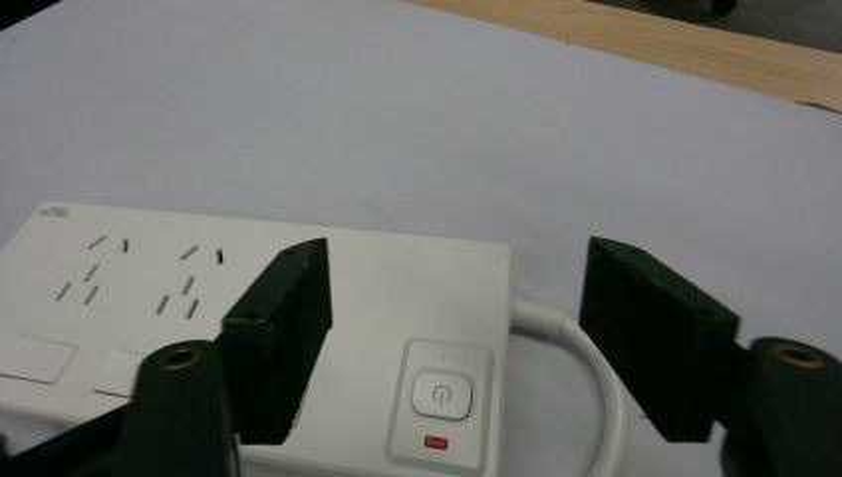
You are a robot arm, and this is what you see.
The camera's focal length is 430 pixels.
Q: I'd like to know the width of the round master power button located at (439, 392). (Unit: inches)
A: 0.5 inches
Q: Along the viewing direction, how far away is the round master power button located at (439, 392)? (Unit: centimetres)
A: 13.2 centimetres
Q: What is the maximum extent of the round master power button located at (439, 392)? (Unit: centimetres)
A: 1.8 centimetres
